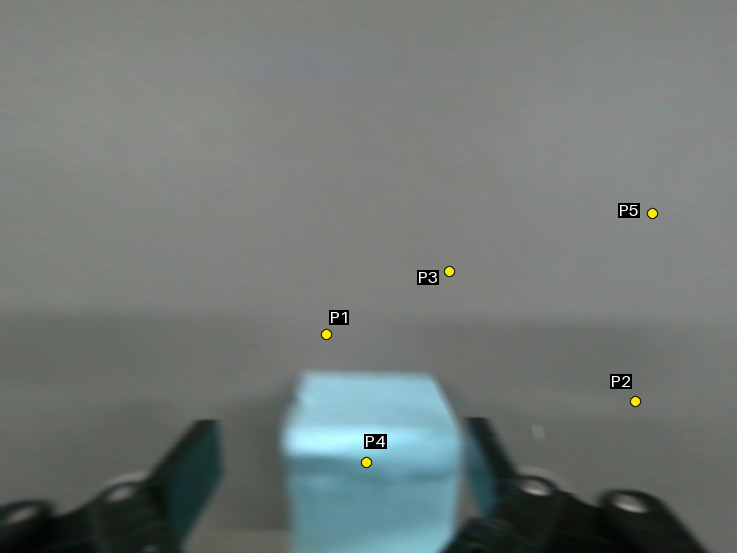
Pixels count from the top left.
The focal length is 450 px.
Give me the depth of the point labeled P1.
8.1 inches
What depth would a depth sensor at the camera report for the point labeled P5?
8.0 inches
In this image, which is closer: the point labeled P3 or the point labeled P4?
The point labeled P4
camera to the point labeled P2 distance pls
8.4 inches
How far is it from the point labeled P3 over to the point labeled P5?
3.8 inches
